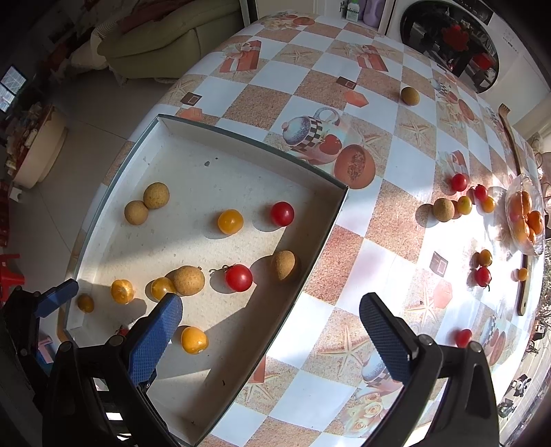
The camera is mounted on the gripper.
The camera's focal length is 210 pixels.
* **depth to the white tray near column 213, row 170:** 20 centimeters
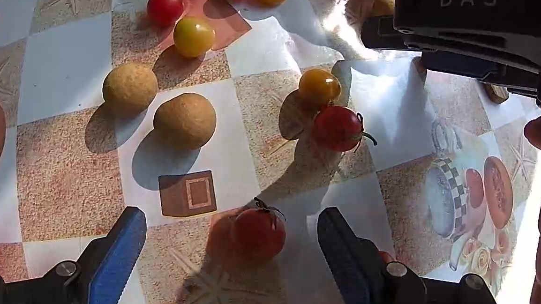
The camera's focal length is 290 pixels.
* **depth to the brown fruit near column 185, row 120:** 12 centimeters
